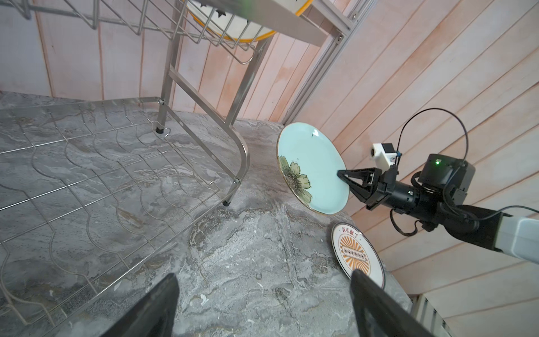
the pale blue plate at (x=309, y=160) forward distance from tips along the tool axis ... 0.323 m
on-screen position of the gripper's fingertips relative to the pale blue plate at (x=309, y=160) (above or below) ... Below
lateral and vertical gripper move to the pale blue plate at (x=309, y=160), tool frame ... Right by 0.100 m / down by 0.080 m
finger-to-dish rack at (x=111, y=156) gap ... 0.388 m
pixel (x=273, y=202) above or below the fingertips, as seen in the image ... Above
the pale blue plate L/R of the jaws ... Right
